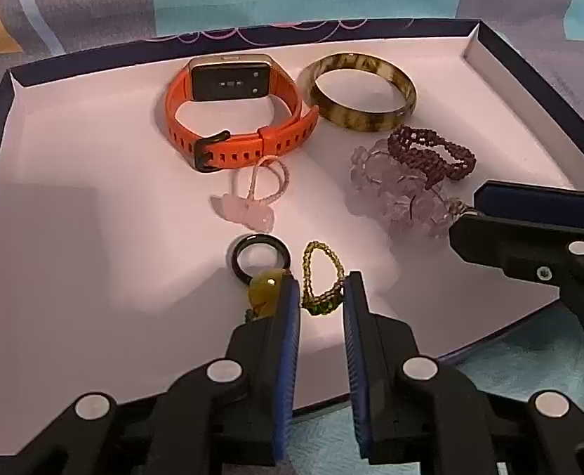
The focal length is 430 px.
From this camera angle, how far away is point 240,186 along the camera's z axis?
186mm

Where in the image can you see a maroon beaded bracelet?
[431,154]

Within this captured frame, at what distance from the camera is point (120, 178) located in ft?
0.596

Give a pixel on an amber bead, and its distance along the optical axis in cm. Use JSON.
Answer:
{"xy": [264, 289], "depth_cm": 14.4}

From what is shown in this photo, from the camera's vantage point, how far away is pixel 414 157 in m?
0.181

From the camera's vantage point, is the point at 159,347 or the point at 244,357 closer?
the point at 244,357

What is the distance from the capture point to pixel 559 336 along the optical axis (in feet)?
0.512

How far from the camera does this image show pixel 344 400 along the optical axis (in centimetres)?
11.4

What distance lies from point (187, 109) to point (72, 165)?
2.57 inches

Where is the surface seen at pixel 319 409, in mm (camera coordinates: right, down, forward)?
(7, 49, 115)

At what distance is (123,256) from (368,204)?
0.105 m

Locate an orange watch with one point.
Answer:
(238,128)

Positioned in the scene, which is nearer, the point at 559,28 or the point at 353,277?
the point at 353,277

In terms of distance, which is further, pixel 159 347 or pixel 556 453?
pixel 159 347

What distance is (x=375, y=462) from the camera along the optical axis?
0.236 feet

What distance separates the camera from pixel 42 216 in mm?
166

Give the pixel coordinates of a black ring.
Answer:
(260, 256)

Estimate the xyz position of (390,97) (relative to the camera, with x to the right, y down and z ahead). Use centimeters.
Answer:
(5.6, -7.9, 23.2)

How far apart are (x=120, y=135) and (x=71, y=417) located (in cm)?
15.7

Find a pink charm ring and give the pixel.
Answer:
(255, 194)

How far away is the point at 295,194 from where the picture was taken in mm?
186

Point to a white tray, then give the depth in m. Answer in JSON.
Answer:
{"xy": [69, 286], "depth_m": 0.151}

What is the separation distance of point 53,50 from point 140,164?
0.473 ft
